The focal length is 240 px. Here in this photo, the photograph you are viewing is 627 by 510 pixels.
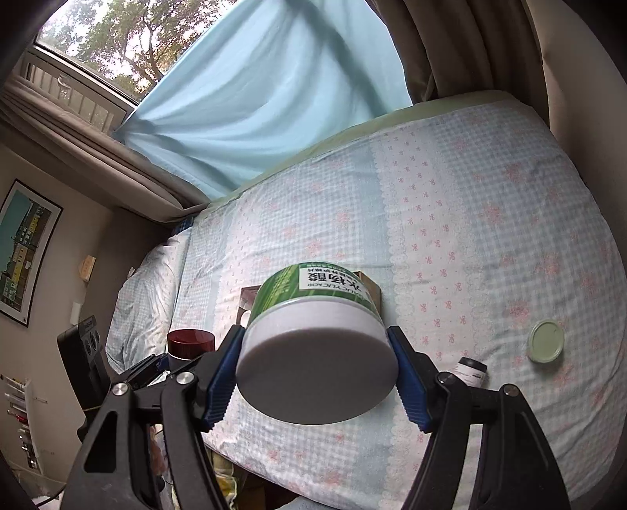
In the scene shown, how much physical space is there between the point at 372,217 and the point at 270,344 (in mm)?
505

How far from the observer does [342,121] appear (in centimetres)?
87.9

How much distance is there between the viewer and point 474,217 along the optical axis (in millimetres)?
391

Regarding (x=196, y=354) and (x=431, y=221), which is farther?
(x=431, y=221)

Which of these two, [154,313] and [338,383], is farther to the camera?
[154,313]

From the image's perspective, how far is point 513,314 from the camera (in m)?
0.300

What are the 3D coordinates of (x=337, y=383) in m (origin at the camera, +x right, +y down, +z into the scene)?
(0.010, 0.045, 0.088)

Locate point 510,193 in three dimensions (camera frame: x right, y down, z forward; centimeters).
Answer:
(39.8, -15.3, 34.9)

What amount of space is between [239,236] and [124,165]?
0.790 metres

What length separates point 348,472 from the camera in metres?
0.347

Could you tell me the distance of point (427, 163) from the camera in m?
0.491

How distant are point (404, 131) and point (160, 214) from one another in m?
1.217

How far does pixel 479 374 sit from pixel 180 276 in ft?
3.930

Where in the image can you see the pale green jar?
(545, 341)

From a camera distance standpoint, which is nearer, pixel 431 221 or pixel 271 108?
pixel 431 221

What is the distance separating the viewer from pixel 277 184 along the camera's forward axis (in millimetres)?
811

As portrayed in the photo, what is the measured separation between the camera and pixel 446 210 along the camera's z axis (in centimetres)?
43.4

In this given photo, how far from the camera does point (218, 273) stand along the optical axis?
2.780 feet

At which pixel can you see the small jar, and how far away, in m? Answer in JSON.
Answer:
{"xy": [472, 370], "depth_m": 0.282}
